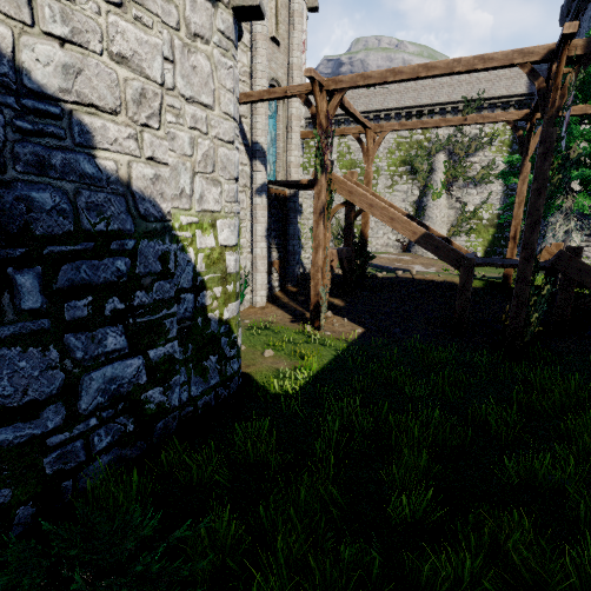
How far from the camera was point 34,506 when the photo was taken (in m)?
4.28

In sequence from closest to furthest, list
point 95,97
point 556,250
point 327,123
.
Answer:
point 95,97, point 327,123, point 556,250

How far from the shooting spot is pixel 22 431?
411 cm

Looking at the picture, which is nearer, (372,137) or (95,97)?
(95,97)

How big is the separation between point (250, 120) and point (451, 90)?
91.3 ft

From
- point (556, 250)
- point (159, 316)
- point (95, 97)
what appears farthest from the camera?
point (556, 250)

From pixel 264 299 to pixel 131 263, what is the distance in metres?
10.6

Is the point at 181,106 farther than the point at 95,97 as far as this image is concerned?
Yes

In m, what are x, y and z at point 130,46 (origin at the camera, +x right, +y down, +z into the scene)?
(-2.14, -3.19, 5.02)

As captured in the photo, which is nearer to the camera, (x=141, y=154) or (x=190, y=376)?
(x=141, y=154)

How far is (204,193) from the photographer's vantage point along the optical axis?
6575 mm

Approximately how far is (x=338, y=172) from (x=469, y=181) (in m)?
12.8

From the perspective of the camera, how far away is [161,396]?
6.05 metres

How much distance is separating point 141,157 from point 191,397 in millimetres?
4036

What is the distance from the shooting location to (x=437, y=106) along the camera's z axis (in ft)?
117

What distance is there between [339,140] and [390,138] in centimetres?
520

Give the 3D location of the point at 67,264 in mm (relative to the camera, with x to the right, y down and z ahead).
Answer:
(-2709, -360, 4456)

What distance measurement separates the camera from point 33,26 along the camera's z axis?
3.97 meters

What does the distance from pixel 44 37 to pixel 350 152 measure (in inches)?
1521

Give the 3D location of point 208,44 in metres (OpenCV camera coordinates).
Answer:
(-1.41, -4.07, 6.37)

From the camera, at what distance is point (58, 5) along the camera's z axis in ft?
13.7

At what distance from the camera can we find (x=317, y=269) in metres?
13.0

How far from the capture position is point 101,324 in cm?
493
